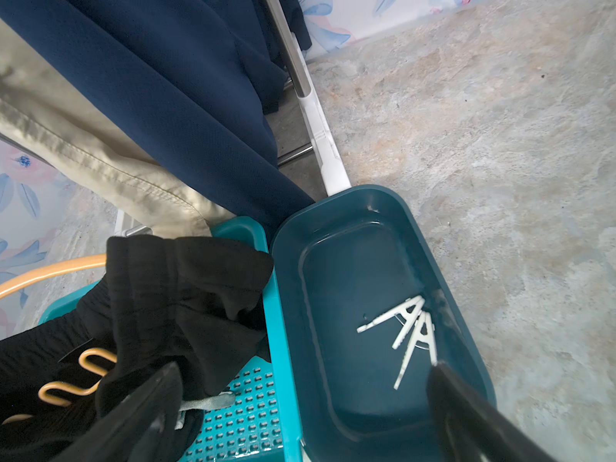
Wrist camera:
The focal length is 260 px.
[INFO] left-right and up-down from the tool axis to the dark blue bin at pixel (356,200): Right by 53 mm / down by 22 mm.
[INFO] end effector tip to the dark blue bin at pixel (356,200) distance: 242 mm.
